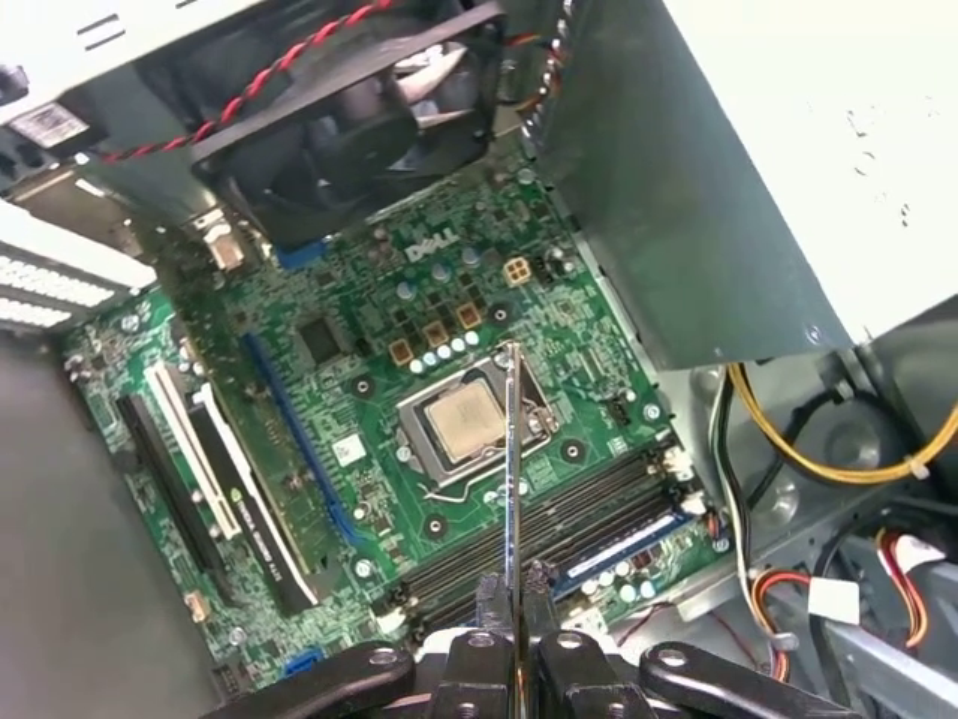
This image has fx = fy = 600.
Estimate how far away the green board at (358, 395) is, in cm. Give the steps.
Real size ~ 24.4 cm
Edge pixels: (139, 505), (594, 278)
Apparent size = sqrt((594 - 139)**2 + (505 - 278)**2) = 508 px
Distance = focal length * real size / apparent size = 600 * 24.4 / 508 = 28.8 cm
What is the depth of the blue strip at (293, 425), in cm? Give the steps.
Real size ~ 11.1 cm
Edge pixels: (247, 333), (354, 544)
Apparent size = sqrt((354 - 247)**2 + (544 - 333)**2) = 237 px
Distance = focal length * real size / apparent size = 600 * 11.1 / 237 = 28.1 cm
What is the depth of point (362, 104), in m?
0.175
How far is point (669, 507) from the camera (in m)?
0.278
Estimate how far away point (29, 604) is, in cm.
20.1
